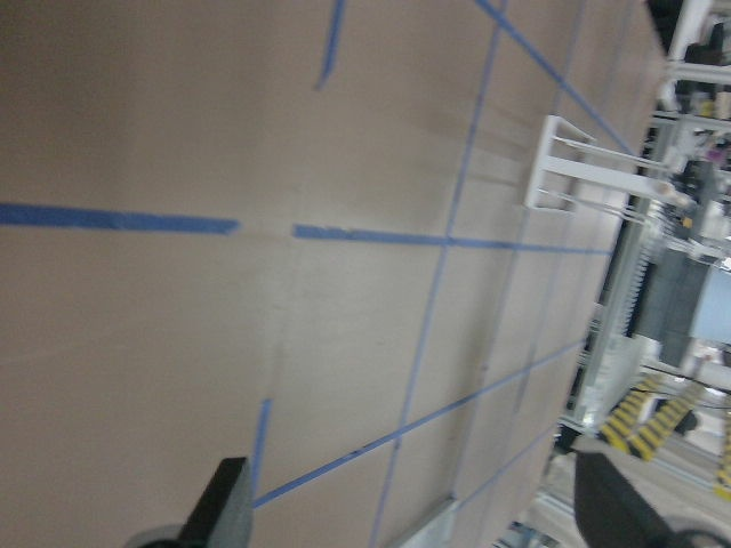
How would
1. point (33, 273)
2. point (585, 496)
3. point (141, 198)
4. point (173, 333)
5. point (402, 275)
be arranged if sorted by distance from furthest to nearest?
point (402, 275) → point (173, 333) → point (141, 198) → point (33, 273) → point (585, 496)

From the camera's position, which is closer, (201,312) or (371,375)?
(201,312)

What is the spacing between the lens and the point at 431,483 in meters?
0.83

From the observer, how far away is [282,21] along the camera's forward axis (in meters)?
0.33

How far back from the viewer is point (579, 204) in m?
1.02

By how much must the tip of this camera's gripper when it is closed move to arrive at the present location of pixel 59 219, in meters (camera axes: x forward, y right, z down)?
(0.101, -0.165, -0.085)

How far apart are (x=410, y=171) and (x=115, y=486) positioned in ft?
1.15

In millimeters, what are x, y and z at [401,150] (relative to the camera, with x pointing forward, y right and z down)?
(482, 30, -115)

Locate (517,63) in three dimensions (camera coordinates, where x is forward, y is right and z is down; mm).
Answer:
(621, 175, -250)

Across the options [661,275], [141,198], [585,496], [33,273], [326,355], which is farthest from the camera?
[661,275]

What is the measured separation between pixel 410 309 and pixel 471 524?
695 millimetres

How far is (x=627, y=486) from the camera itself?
12.4 centimetres

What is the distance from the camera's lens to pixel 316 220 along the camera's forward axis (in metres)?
0.42

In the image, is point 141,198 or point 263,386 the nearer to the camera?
point 141,198

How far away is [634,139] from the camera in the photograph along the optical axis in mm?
1224

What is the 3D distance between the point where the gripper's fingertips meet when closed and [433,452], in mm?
672

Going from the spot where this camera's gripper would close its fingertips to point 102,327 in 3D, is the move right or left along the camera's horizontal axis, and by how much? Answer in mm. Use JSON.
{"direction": "left", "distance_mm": 162}

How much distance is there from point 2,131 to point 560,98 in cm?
71.4

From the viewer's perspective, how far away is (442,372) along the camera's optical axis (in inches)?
28.67

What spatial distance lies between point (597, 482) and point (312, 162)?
312 mm

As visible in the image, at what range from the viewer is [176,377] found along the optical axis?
0.35 m

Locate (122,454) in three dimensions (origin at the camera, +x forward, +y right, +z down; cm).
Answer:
(33.7, -15.6, 11.4)

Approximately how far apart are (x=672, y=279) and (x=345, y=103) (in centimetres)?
185.4

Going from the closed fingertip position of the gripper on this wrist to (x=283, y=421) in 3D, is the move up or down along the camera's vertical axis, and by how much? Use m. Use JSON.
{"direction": "down", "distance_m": 0.070}

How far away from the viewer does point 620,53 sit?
0.93 metres

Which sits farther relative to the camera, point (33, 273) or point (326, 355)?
point (326, 355)

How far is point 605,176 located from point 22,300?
0.68m
